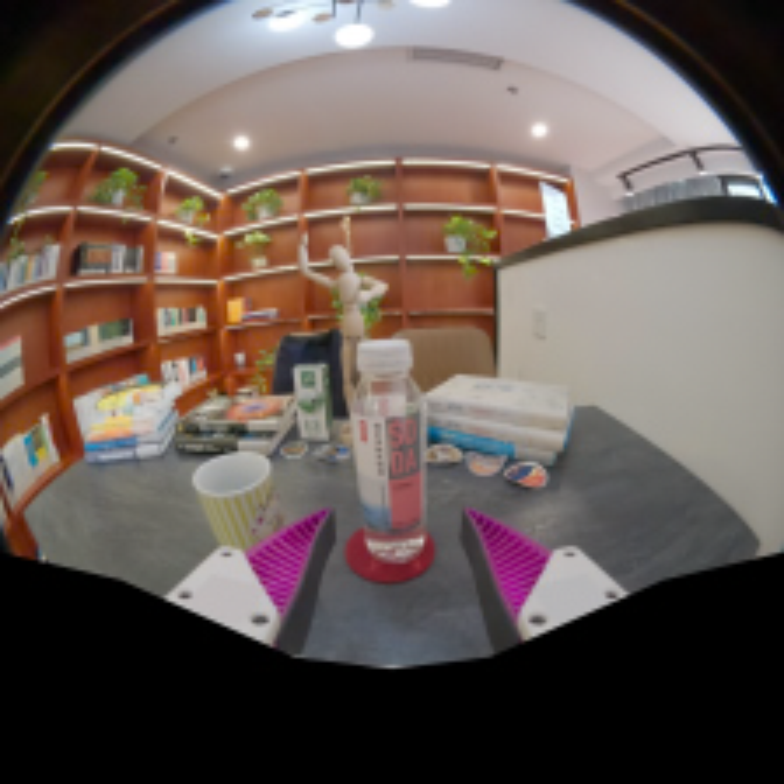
Does a 0.8 inches opening suffice to grasp the bottle at (x=386, y=411) across its width? (Y/N) N.
Who's farther from the camera here, the bottle at (x=386, y=411) or the red disc at (x=358, y=554)? The red disc.
